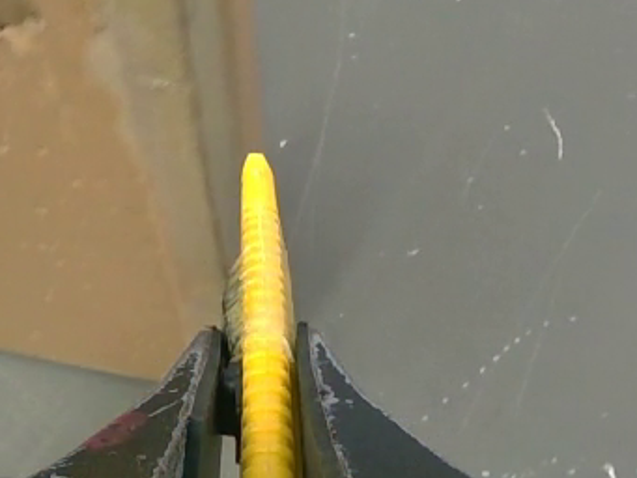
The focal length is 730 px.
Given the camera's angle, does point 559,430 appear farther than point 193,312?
Yes

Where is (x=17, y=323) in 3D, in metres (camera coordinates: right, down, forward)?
(-0.157, 0.044, 0.373)

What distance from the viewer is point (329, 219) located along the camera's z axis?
458 mm

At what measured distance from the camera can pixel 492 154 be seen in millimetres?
486

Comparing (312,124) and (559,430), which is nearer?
(559,430)

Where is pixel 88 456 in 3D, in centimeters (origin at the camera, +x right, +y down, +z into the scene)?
(-2.8, 2.6, 8.7)

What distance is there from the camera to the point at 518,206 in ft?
1.531

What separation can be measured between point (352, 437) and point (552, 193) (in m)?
0.403

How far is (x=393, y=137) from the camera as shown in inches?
19.30

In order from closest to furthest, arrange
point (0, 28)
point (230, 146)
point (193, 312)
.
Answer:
point (0, 28), point (230, 146), point (193, 312)

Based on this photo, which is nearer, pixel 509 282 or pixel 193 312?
pixel 193 312

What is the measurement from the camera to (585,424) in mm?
401

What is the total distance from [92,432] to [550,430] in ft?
0.811

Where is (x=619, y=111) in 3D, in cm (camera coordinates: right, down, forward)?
(20.4, -8.7, 50.7)

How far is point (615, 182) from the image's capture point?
0.478 meters

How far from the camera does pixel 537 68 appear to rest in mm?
524

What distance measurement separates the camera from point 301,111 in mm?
499

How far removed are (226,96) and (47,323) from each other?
0.181 m

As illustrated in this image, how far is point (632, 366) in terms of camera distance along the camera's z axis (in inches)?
16.42

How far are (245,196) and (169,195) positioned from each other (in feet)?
0.347

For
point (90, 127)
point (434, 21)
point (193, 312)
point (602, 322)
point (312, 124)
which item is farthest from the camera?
point (434, 21)
